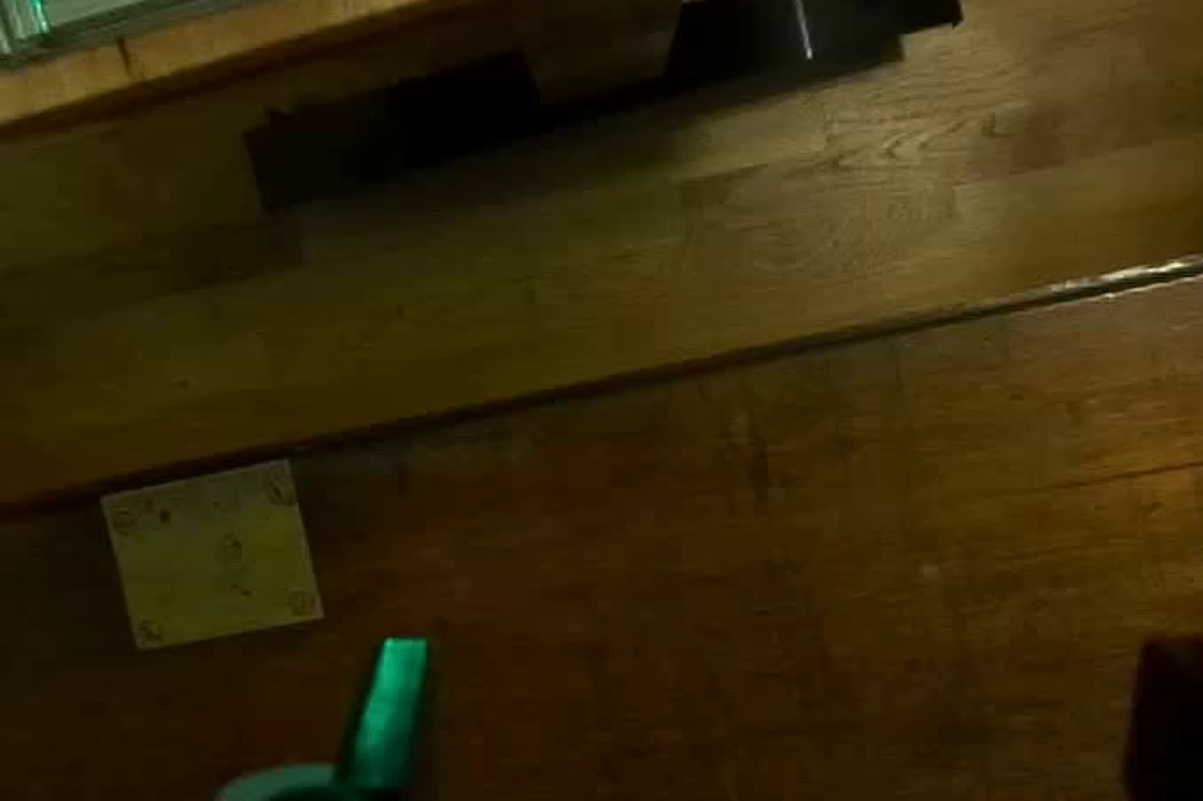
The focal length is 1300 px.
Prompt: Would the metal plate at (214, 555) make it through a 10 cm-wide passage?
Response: yes

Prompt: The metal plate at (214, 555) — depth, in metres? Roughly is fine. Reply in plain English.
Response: The metal plate at (214, 555) appears at a camera distance of 0.53 m.

